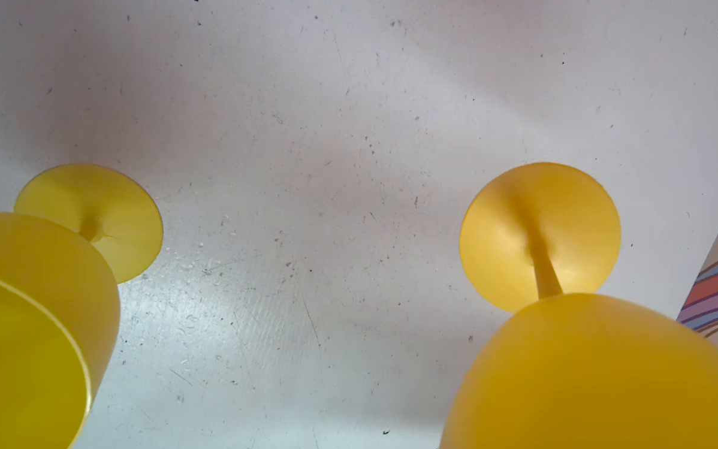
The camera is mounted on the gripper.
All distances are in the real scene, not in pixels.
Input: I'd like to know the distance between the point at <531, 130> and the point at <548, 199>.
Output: around 20.4 cm
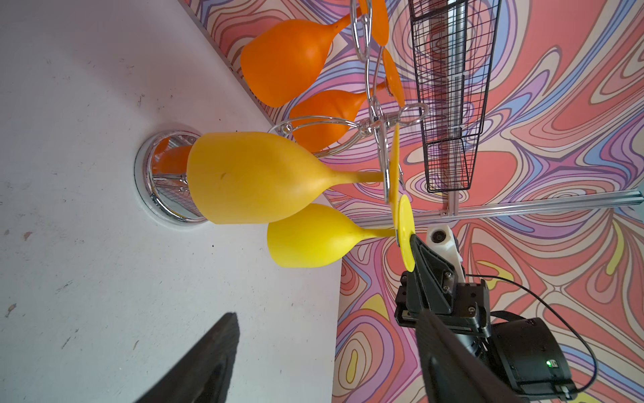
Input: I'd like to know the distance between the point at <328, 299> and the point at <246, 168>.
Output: around 72.4 cm
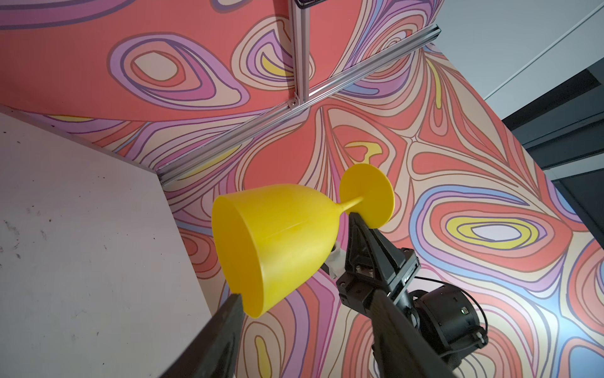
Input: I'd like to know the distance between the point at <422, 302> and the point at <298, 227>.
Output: around 26.2 cm
